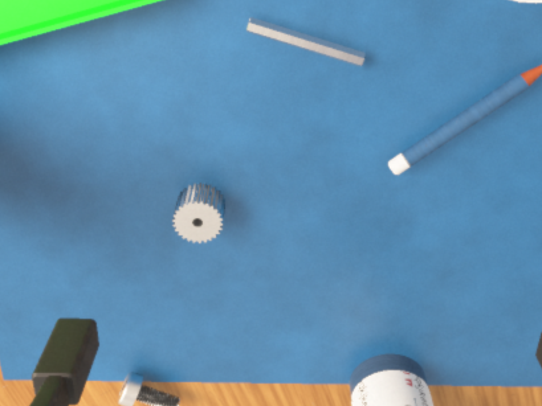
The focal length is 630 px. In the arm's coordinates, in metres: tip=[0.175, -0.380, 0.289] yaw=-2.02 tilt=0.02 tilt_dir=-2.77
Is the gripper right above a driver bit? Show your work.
Driver bit: pixel (305, 41)
Spot straight below the gripper: (293, 25)
Offset right in the image ≈ 0.007 m
Offset up in the image ≈ -0.007 m
Image right, in the arm's axes = (cos(yaw), sin(yaw)) = (cos(-2.02), sin(-2.02)) = (-0.434, -0.901)
Image up, in the arm's axes = (-sin(yaw), cos(yaw)) = (0.901, -0.434)
Move = offset right * image right + offset up * image up = 0.007 * (-0.434, -0.901) + (-0.007) * (0.901, -0.434) = (-0.009, -0.003) m
Target = tip + move = (0.175, -0.380) + (-0.009, -0.003) = (0.166, -0.383) m
Length of the move = sqrt((-0.009)^2 + (-0.003)^2) = 0.009 m
Lined up (within 0.02 m)? 0.009 < 0.02, so yes
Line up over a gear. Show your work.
Gear: pixel (199, 213)
Spot straight below the gripper: (293, 25)
Offset right in the image ≈ -0.053 m
Offset up in the image ≈ -0.110 m
Image right, in the arm's axes = (cos(yaw), sin(yaw)) = (cos(-2.02), sin(-2.02)) = (-0.434, -0.901)
Image up, in the arm's axes = (-sin(yaw), cos(yaw)) = (0.901, -0.434)
Move = offset right * image right + offset up * image up = -0.053 * (-0.434, -0.901) + (-0.110) * (0.901, -0.434) = (-0.076, 0.095) m
Target = tip + move = (0.175, -0.380) + (-0.076, 0.095) = (0.099, -0.285) m
Length of the move = sqrt((-0.076)^2 + 0.095^2) = 0.122 m
Already lined up (within 0.02 m)? 0.122 >= 0.02, so no
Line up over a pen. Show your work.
Pen: pixel (465, 119)
Spot straight below the gripper: (293, 25)
Offset right in the image ≈ 0.100 m
Offset up in the image ≈ -0.052 m
Image right, in the arm's axes = (cos(yaw), sin(yaw)) = (cos(-2.02), sin(-2.02)) = (-0.434, -0.901)
Image up, in the arm's axes = (-sin(yaw), cos(yaw)) = (0.901, -0.434)
Move = offset right * image right + offset up * image up = 0.100 * (-0.434, -0.901) + (-0.052) * (0.901, -0.434) = (-0.090, -0.068) m
Target = tip + move = (0.175, -0.380) + (-0.090, -0.068) = (0.085, -0.448) m
Length of the move = sqrt((-0.090)^2 + (-0.068)^2) = 0.113 m
Already lined up (within 0.02 m)? 0.113 >= 0.02, so no
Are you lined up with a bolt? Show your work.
Bolt: pixel (145, 394)
Spot straight below the gripper: (293, 25)
Offset right in the image ≈ -0.100 m
Offset up in the image ≈ -0.270 m
Image right, in the arm's axes = (cos(yaw), sin(yaw)) = (cos(-2.02), sin(-2.02)) = (-0.434, -0.901)
Image up, in the arm's axes = (-sin(yaw), cos(yaw)) = (0.901, -0.434)
Move = offset right * image right + offset up * image up = -0.100 * (-0.434, -0.901) + (-0.270) * (0.901, -0.434) = (-0.200, 0.207) m
Target = tip + move = (0.175, -0.380) + (-0.200, 0.207) = (-0.025, -0.173) m
Length of the move = sqrt((-0.200)^2 + 0.207^2) = 0.288 m
Lined up (within 0.02 m)? 0.288 >= 0.02, so no
